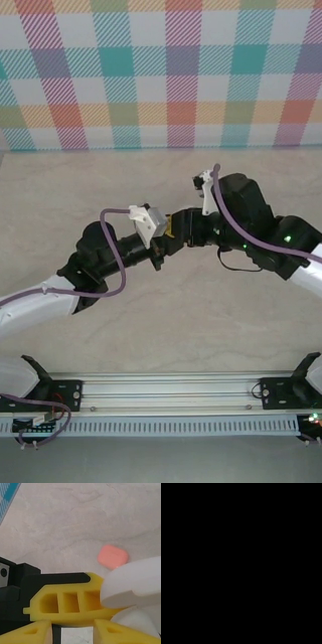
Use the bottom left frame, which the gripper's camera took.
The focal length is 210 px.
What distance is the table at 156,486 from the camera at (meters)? 0.44 meters or so.
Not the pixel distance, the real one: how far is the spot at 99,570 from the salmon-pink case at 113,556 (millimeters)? It's about 46 millimeters.
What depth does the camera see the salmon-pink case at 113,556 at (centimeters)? I'd estimate 41 centimeters.
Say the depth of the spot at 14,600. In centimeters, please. The depth is 12 centimeters.
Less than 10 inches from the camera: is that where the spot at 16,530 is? No.
